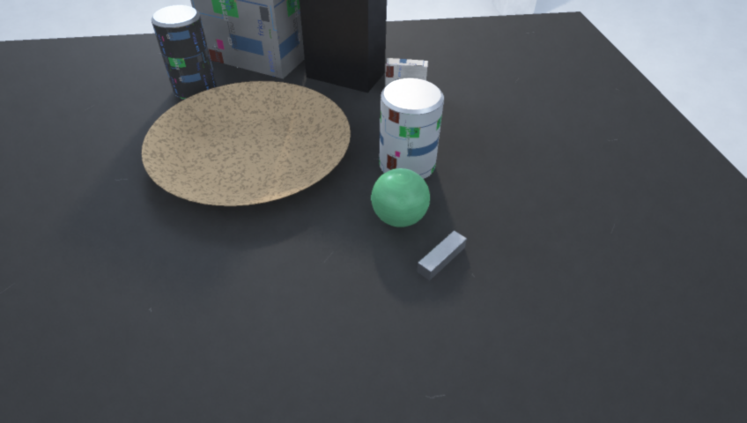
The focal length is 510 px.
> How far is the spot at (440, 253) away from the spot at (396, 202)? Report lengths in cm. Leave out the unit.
7.2
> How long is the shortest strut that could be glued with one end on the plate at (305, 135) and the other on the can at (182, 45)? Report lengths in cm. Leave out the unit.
2.3
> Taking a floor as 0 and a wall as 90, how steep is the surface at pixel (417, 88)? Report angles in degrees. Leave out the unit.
0
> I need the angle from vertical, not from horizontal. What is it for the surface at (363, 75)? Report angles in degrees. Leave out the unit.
0
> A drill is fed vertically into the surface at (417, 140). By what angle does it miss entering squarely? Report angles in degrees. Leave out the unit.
90
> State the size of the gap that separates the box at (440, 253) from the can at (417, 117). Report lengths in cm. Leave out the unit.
10.2
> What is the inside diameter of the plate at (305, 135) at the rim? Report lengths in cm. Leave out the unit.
26.3
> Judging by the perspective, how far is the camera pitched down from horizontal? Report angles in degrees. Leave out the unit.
45
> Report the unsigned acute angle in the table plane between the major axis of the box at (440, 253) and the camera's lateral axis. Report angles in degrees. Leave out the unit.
47
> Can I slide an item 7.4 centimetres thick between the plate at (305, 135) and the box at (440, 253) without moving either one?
yes
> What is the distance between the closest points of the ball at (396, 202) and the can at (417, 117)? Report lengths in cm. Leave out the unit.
2.8
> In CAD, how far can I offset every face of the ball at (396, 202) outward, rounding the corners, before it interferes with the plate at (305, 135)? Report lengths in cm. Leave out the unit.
6.5
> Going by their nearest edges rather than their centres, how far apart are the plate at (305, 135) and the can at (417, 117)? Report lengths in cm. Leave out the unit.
4.1
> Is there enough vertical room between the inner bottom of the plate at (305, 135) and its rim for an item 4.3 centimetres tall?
no
